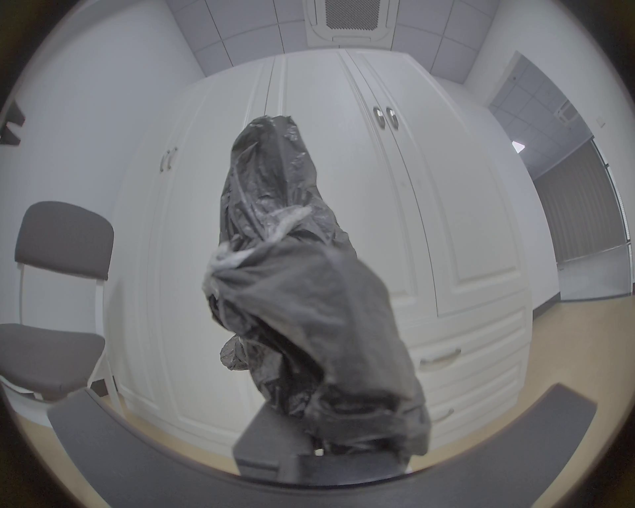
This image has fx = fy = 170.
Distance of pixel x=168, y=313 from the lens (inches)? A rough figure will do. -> 15 in
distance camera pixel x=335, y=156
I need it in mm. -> 421 mm
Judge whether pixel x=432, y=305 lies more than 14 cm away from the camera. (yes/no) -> yes
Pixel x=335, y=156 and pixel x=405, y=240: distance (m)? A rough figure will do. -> 0.28 m
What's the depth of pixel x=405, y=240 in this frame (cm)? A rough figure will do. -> 37 cm
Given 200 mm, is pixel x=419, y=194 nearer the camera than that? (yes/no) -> no
